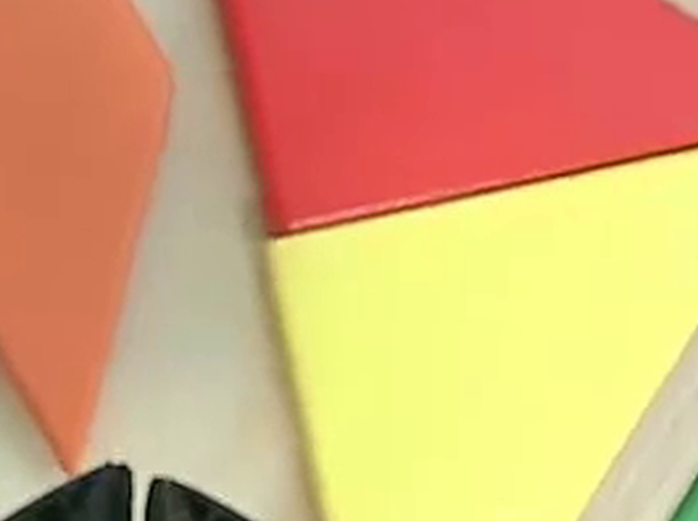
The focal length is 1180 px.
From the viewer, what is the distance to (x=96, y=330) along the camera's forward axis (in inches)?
5.40

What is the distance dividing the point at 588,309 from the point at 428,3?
1.63 inches

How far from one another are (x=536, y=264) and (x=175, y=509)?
5.7 cm

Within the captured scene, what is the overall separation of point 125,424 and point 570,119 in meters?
0.065

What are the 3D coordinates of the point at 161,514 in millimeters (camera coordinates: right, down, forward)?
(-18, 24, 111)

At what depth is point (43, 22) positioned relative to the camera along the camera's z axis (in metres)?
0.137

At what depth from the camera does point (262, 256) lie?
14.7 cm

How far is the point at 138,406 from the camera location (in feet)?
0.472

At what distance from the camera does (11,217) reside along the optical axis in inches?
5.29

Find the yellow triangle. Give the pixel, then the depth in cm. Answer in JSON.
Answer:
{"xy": [507, 364], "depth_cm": 14.5}

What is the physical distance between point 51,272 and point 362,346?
0.124 ft

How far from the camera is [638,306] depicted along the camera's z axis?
0.148 meters

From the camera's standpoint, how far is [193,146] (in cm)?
14.6

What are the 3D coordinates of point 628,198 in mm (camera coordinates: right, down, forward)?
(33, -7, 148)

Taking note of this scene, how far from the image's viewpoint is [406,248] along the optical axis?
143 mm
